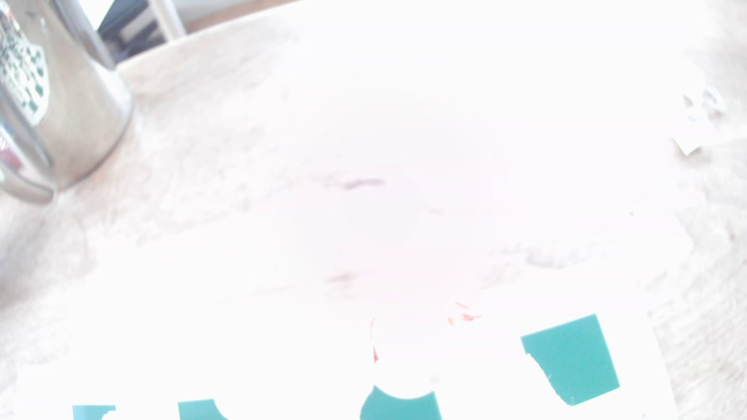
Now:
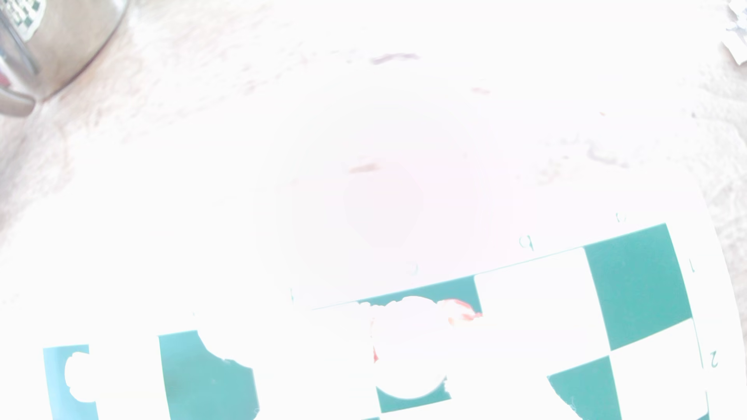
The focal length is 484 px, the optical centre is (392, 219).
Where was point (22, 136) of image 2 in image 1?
[41, 219]
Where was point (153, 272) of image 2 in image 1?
[169, 354]
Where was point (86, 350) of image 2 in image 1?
[114, 409]
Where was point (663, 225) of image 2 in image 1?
[593, 315]
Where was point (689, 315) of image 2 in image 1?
[616, 388]
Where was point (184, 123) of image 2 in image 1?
[190, 232]
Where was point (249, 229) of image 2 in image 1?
[248, 325]
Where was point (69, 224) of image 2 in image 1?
[92, 307]
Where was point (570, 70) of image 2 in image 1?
[516, 185]
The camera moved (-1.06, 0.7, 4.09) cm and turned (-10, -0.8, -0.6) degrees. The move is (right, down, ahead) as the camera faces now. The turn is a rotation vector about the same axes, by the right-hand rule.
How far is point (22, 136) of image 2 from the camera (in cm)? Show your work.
In image 1: (41, 219)
Lens distortion: too large to triangulate
Estimated depth ≈ 20.1 cm
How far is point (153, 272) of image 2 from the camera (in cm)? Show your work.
In image 1: (169, 354)
Lens distortion: too large to triangulate
Estimated depth ≈ 16.1 cm
